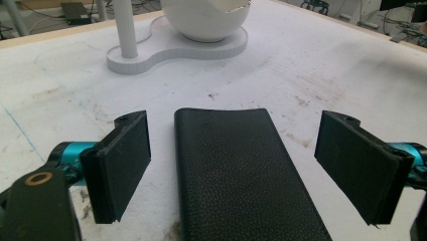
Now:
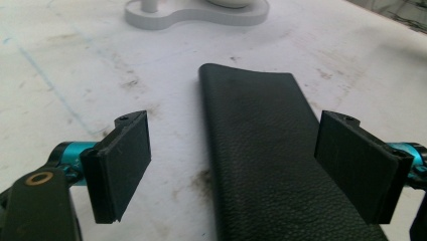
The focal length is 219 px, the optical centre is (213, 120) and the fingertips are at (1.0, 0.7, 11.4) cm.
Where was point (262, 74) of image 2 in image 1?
[235, 113]
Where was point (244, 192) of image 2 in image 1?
out of view
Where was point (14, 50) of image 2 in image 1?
[1, 112]
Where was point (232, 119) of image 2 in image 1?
[202, 168]
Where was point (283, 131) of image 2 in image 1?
[253, 174]
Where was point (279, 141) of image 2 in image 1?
[248, 186]
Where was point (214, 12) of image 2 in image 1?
[193, 49]
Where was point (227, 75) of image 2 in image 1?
[200, 119]
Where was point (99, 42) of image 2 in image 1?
[81, 94]
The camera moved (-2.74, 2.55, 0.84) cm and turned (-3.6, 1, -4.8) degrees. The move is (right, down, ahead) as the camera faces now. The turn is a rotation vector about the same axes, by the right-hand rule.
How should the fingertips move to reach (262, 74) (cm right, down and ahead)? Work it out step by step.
In image 1: (235, 113)
Lens distortion: small
Corrected for the turn = (235, 113) rotated by (3.6, -1, 4.8) degrees = (232, 101)
Parallax in x = 232 - 262 = -30 px
Pixels from centre = 232 - 213 = 19 px
Depth = (focal length × move right - pixels from centre × move ahead) / parallax = (219 × (-2.74) - 19 × 0.84) / (-30) = (-600.06 - 15.96) / (-30) = -616.02 / (-30) = 20.5 cm
Right of the camera = (x - centre x) × depth / focal length = (262 - 213) × 20.5 / 219 = 4.6 cm
Down from the camera = (y - centre y) × depth / focal length = (74 - 120) × 20.5 / 219 = -4.3 cm
Offset = (right, down, depth) - fingertips = (4.6, -4.3, 20.5) - (1.0, 0.7, 11.4) = (3.6, -5.0, 9.1) cm
Between the fingers? no
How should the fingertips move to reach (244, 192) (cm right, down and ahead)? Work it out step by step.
In image 1: out of view, so can't triangulate
Depth by eye ≈ 12.3 cm
Right of the camera = (x - centre x) × depth / focal length = (244 - 213) × 12.3 / 219 = 1.7 cm
Down from the camera = (y - centre y) × depth / focal length = (192 - 120) × 12.3 / 219 = 4.0 cm
Offset = (right, down, depth) - fingertips = (1.7, 4.0, 12.3) - (1.0, 0.7, 11.4) = (0.7, 3.3, 0.9) cm
Between the fingers? no
